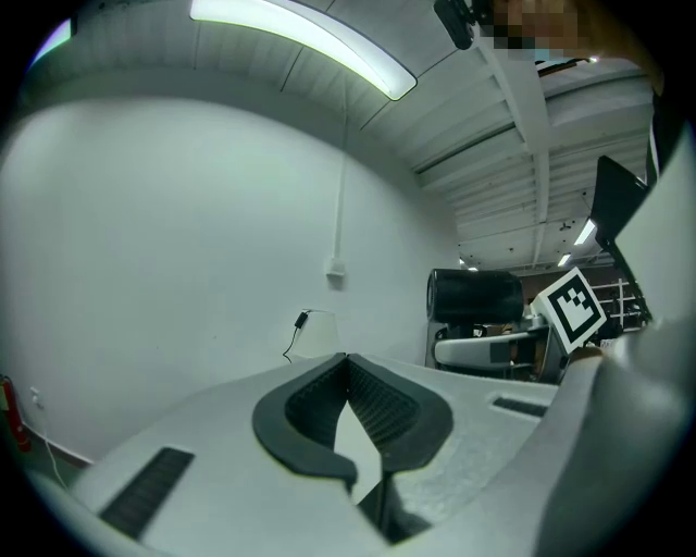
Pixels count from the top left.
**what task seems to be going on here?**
not clear, the gripper looks empty

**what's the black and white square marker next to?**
it's next to a black cylinder on the right side.

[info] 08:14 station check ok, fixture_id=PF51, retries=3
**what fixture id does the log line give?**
the fixture id in the log is PF51.

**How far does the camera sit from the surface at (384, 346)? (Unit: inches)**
41.2 inches

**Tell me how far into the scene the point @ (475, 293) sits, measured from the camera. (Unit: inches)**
6.4 inches

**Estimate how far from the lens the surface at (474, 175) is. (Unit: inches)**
59.2 inches

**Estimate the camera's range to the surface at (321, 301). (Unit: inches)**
32.3 inches

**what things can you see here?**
there's a black gripper, a black cylinder, a black and white square marker, a white wall, ceiling lights and something red by the wall.

